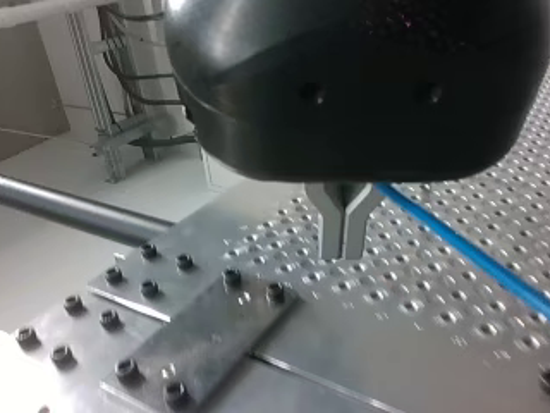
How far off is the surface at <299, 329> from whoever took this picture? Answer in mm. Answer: 270
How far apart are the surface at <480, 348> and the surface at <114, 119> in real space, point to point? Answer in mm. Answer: 2053
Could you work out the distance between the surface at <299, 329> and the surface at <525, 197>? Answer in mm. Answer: 210
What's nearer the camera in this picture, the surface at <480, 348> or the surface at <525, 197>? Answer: surface at <480, 348>
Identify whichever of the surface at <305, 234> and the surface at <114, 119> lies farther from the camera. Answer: surface at <114, 119>
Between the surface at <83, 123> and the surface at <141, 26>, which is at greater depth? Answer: surface at <83, 123>
